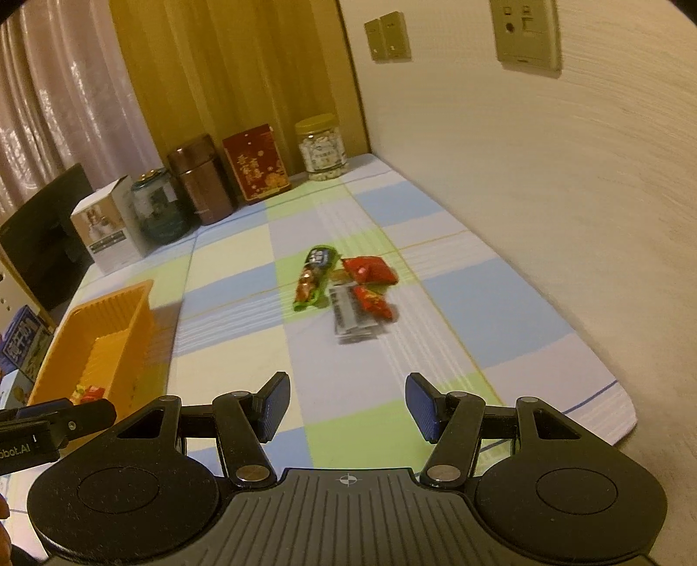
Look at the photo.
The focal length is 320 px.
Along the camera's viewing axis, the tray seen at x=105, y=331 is 0.46 m out.
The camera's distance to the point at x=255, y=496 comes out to 0.05 m.
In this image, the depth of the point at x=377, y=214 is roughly 0.54 m.
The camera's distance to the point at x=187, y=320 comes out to 0.45 m.
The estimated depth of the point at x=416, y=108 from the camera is 0.46 m.
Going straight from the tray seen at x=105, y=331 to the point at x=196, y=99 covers 0.53 m.
